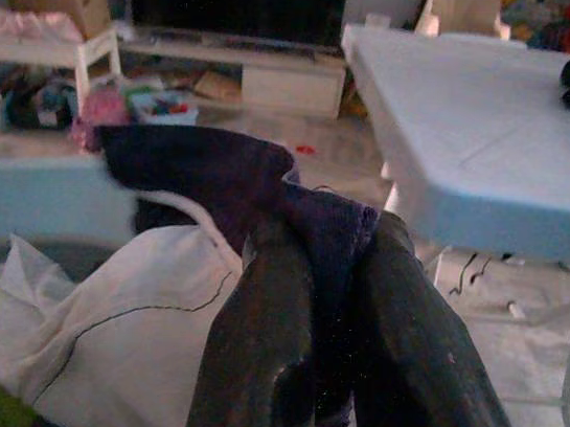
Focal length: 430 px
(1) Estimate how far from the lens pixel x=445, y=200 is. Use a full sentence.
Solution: Seen from the camera, pixel x=445, y=200 lies at a depth of 11.5 in.
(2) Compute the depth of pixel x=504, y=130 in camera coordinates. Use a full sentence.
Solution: The range from the camera to pixel x=504, y=130 is 16.0 in.
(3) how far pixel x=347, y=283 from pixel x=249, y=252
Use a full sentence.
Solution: The straight-line distance between pixel x=347, y=283 and pixel x=249, y=252 is 0.7 in.
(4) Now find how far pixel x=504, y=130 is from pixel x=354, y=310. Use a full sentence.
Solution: Taking depth into account, pixel x=354, y=310 and pixel x=504, y=130 are 16.0 in apart.
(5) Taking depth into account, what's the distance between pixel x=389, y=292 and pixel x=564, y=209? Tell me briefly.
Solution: Straight-line distance, pixel x=389, y=292 to pixel x=564, y=209: 11.1 in.
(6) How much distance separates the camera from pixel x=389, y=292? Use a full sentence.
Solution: The image puts pixel x=389, y=292 at a depth of 2.5 in.
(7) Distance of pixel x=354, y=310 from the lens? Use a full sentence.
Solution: The distance from the camera to pixel x=354, y=310 is 2.7 in.
